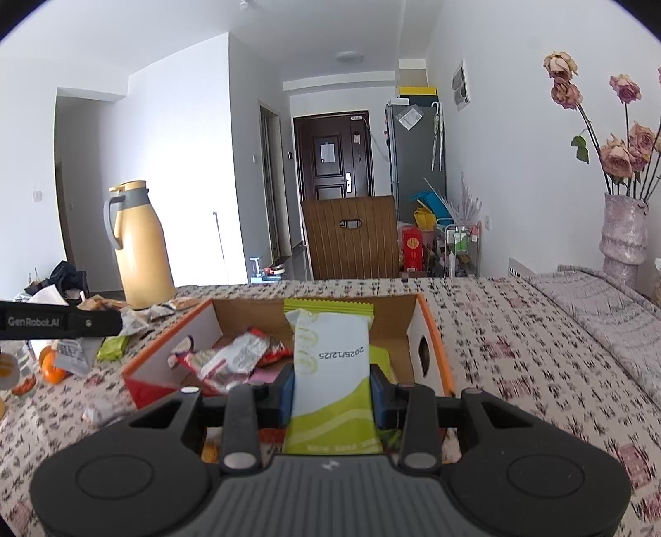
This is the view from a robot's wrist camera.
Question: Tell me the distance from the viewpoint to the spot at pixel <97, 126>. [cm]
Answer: That's 246.7 cm.

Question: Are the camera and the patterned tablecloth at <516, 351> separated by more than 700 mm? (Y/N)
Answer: N

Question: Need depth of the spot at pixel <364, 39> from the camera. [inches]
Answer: 99.0 in or so.

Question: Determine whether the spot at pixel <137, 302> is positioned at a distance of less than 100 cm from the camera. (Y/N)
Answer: Y

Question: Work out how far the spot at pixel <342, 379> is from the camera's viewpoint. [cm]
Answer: Roughly 12.2 cm.

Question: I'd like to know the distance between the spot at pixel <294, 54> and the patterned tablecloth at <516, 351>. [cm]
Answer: Looks like 401.8 cm.

